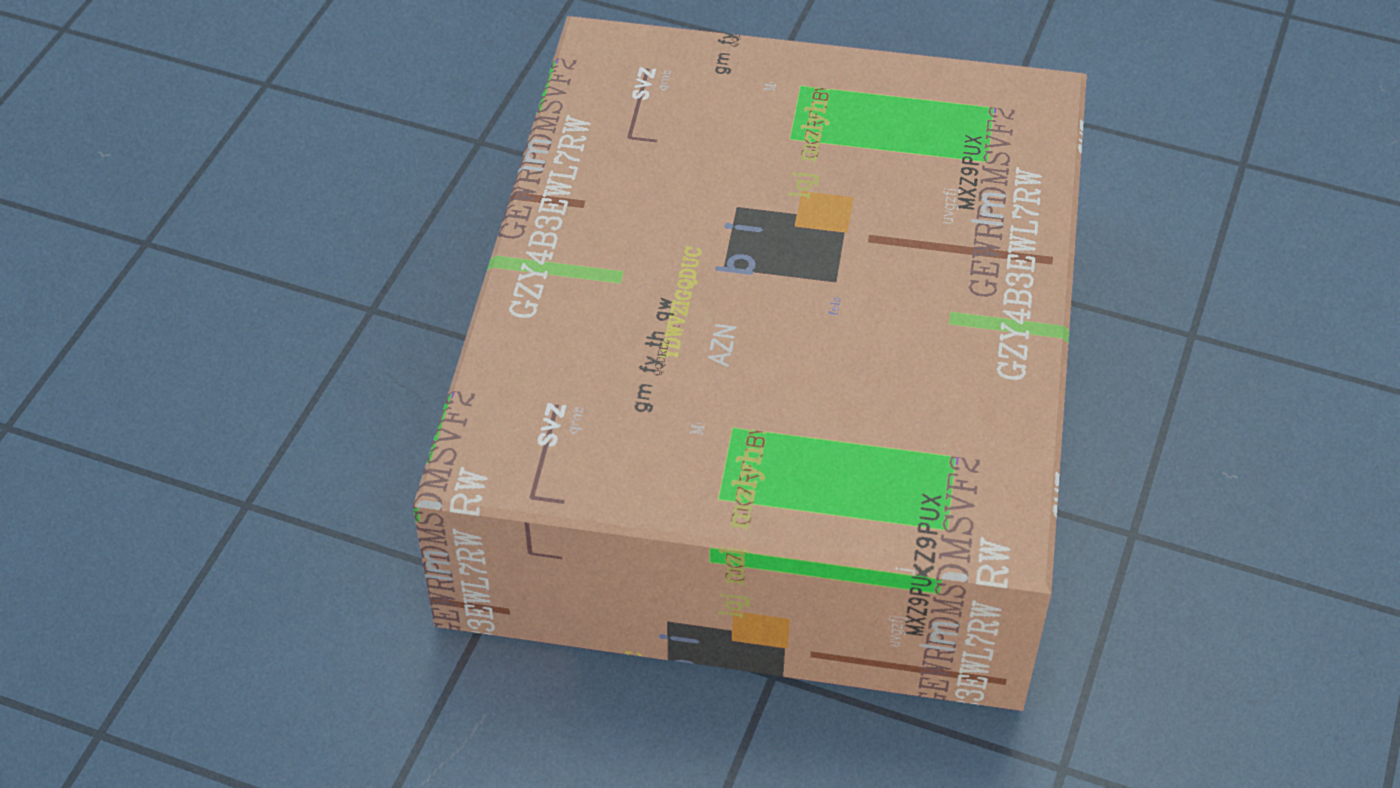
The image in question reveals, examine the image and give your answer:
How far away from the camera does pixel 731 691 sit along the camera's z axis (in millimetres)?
251

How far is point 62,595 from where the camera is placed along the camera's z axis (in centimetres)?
26.0

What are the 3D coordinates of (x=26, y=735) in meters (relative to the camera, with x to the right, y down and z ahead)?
(-0.081, 0.041, 0.247)

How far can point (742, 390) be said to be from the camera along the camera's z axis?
0.809 feet

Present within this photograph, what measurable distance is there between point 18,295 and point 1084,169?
0.518 ft

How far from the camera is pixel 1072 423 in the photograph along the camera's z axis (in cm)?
27.8

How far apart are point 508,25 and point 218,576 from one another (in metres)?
0.11

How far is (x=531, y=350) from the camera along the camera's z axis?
0.25 meters

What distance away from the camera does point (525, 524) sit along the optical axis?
23.6cm

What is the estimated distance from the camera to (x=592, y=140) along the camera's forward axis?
10.79 inches

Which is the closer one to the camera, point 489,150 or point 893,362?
point 893,362

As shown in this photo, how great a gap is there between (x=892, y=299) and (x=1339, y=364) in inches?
2.82

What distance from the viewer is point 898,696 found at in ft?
0.82

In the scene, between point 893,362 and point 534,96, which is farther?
point 534,96

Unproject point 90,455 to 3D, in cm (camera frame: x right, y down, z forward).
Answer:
(-8.2, 0.8, 27.4)

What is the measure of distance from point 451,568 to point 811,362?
0.165 ft

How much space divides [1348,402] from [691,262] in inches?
3.70

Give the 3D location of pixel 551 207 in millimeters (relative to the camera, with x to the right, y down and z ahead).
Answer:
(-19, -24, 266)

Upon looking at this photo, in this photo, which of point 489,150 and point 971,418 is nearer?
point 971,418

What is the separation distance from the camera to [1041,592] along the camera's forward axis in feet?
0.75
